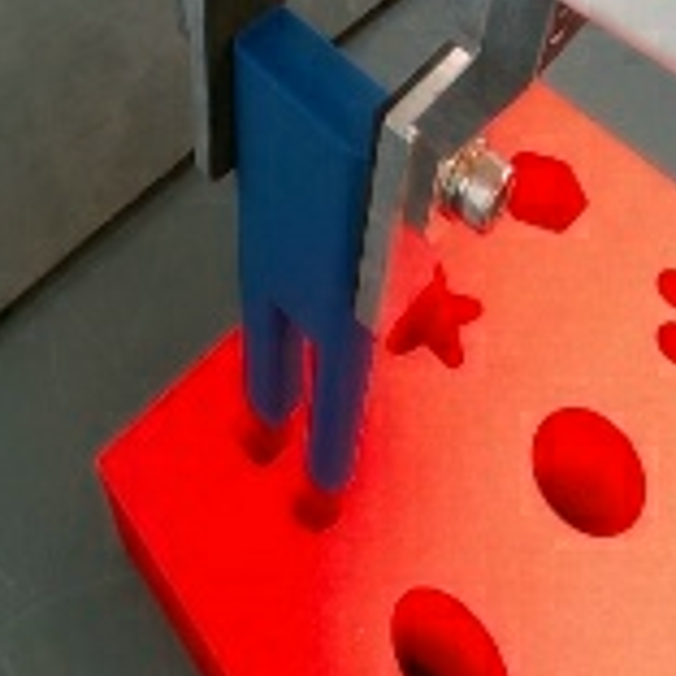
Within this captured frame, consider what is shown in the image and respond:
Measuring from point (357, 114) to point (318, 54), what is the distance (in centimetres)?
1.5

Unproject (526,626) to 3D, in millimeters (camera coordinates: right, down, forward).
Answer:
(53, 62, 199)

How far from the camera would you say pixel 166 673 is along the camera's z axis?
0.23 m

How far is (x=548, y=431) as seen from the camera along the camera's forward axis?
238mm

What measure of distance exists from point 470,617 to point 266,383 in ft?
0.26

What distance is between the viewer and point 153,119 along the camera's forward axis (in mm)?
326

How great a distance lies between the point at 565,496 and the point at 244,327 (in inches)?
5.42

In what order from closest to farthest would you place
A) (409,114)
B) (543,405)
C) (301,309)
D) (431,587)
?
1. (409,114)
2. (301,309)
3. (431,587)
4. (543,405)

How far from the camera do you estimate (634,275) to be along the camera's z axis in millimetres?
264

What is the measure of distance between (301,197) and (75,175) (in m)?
0.20

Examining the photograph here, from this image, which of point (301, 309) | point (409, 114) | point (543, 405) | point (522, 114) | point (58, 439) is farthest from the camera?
point (522, 114)

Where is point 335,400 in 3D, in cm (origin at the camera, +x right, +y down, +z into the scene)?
(-0.1, 1.2, 16.8)

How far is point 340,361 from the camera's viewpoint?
158mm

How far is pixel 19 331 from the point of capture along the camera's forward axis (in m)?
0.29

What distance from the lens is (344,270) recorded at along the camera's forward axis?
14.0 cm

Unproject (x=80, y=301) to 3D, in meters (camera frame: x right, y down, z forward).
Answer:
(-0.118, -0.013, 0.300)

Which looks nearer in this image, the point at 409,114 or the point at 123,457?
the point at 409,114

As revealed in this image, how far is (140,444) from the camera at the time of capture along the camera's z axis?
0.22m

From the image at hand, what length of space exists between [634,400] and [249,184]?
0.15m

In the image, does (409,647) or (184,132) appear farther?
(184,132)

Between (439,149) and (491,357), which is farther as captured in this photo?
(491,357)

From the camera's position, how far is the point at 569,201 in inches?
11.49

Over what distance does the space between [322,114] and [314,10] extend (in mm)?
272
